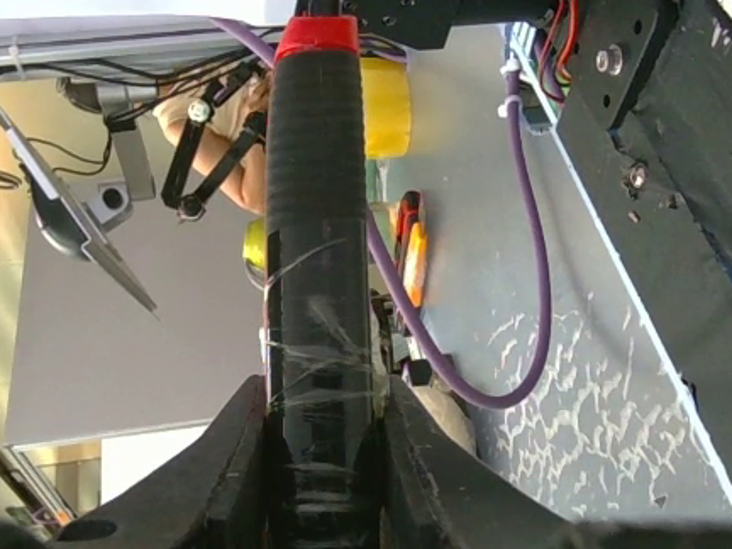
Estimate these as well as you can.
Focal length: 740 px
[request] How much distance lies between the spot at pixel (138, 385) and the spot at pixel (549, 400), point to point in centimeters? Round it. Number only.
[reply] 193
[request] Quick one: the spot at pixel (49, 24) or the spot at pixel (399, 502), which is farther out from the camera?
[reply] spot at pixel (49, 24)
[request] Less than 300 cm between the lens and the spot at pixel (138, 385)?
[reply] Yes.
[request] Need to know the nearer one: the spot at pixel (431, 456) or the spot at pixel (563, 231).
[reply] spot at pixel (431, 456)
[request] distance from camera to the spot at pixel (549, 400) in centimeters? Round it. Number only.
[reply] 48
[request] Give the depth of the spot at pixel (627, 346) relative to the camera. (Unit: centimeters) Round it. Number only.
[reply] 37
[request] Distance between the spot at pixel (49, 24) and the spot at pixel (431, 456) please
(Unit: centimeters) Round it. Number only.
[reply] 71
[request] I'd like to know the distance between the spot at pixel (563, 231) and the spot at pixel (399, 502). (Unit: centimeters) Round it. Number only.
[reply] 37
